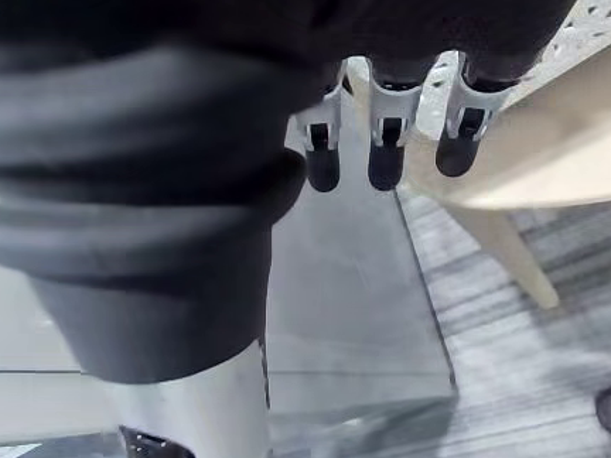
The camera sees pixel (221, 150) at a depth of 5.2 centimeters.
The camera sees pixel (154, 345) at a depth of 6.0 centimeters.
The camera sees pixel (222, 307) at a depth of 6.2 centimeters.
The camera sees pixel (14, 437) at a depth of 19.5 centimeters.
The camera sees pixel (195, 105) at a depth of 4.8 centimeters.
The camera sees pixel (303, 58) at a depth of 5.5 centimeters.
